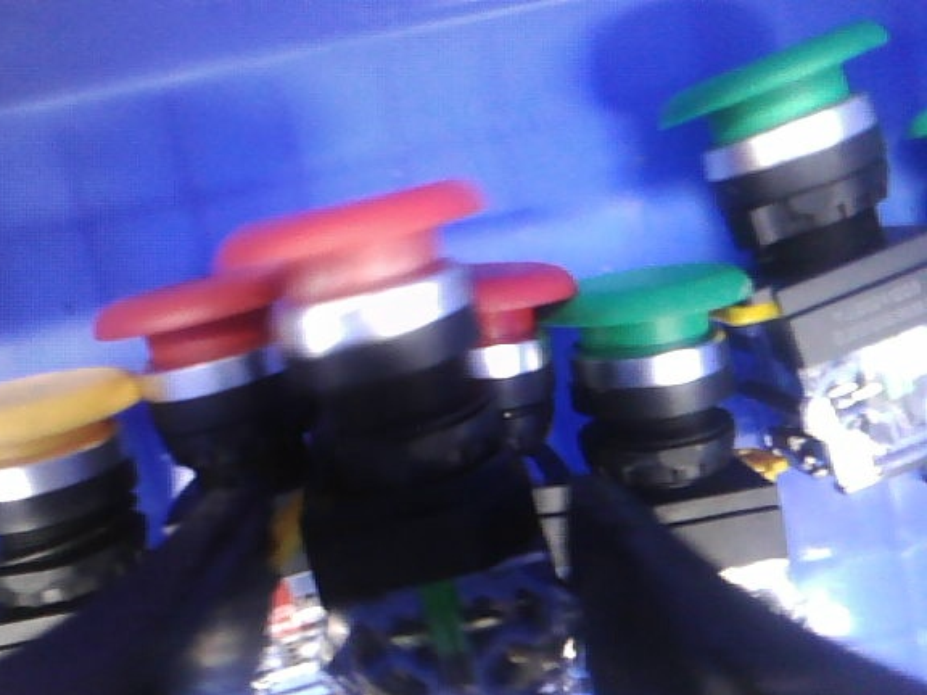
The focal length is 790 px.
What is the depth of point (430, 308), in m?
0.10
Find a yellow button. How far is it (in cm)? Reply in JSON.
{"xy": [37, 417], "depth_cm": 12.6}
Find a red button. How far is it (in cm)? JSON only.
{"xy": [203, 320], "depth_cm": 12.6}
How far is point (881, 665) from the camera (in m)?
0.07
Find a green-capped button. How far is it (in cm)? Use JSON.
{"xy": [795, 81], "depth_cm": 13.3}
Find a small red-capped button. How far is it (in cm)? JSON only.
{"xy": [510, 290], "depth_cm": 12.9}
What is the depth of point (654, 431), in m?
0.14
